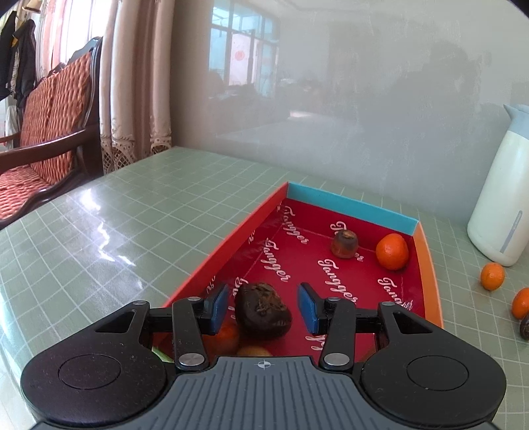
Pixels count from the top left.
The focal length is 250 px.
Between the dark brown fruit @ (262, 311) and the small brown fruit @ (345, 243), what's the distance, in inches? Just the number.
5.5
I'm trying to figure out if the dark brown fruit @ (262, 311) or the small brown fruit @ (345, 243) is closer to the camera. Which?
dark brown fruit
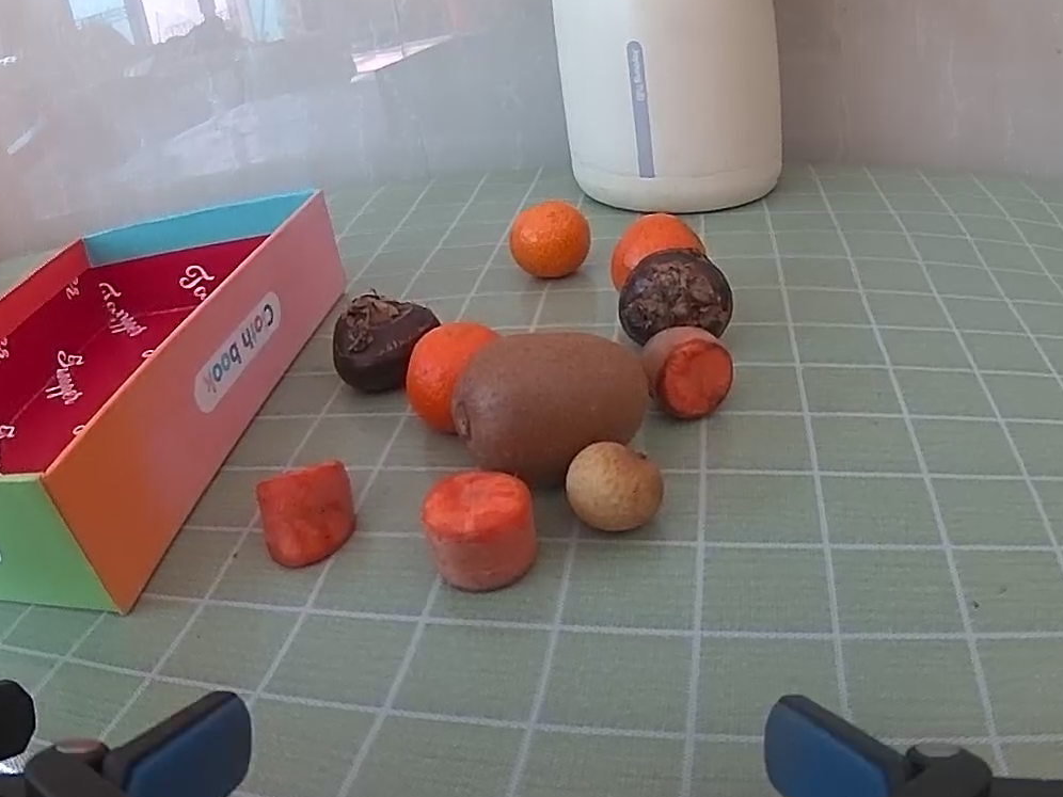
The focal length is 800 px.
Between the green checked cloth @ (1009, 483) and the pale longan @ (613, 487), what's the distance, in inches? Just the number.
5.3
